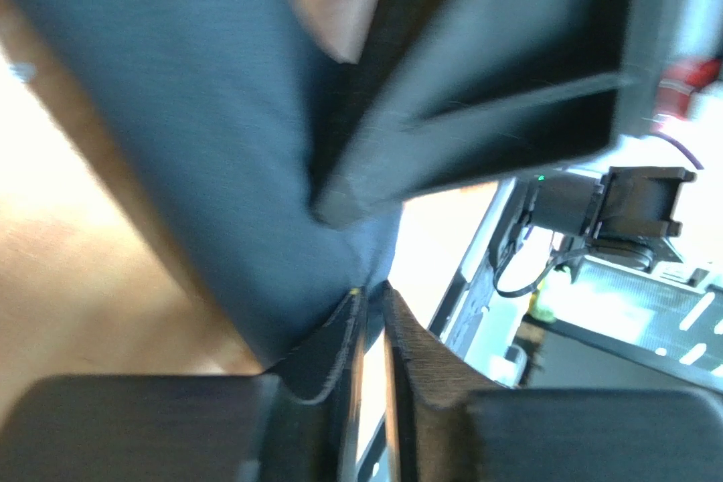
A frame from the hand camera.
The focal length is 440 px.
Prompt: Is the napkin @ (224, 150) less than 1 inch away from the gripper tips or not? True or false?
Response: False

